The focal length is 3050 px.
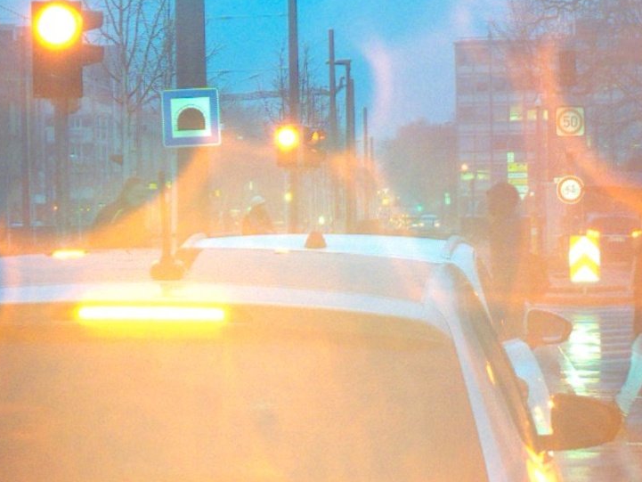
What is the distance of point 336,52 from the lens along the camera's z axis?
105 feet

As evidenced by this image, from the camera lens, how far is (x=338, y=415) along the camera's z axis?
17.1 feet

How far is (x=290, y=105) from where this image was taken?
3195 centimetres

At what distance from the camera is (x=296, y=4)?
105 ft

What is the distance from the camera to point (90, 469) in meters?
5.19

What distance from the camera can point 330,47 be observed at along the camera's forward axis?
31.9 meters

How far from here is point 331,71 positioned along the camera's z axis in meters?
31.8

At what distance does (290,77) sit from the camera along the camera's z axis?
31910 millimetres

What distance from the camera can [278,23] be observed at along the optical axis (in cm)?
3189
